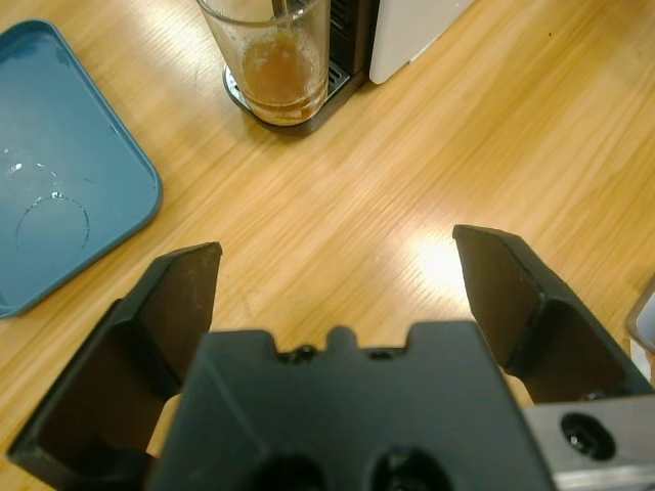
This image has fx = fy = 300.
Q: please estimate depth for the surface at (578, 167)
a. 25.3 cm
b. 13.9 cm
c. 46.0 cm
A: a. 25.3 cm
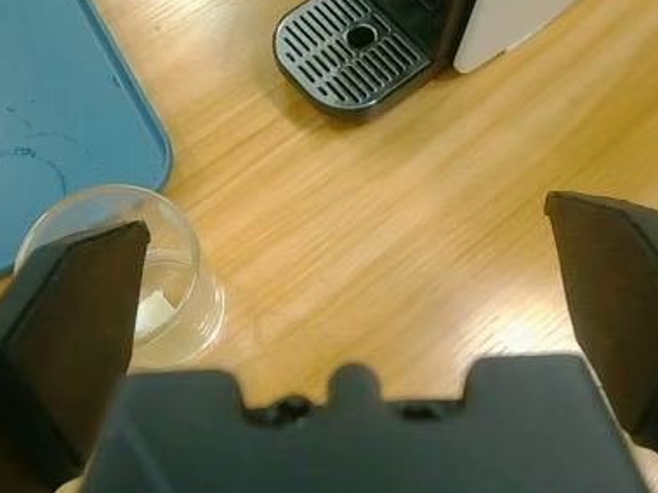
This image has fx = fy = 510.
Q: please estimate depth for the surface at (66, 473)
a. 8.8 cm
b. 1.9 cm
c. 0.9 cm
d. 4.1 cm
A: a. 8.8 cm
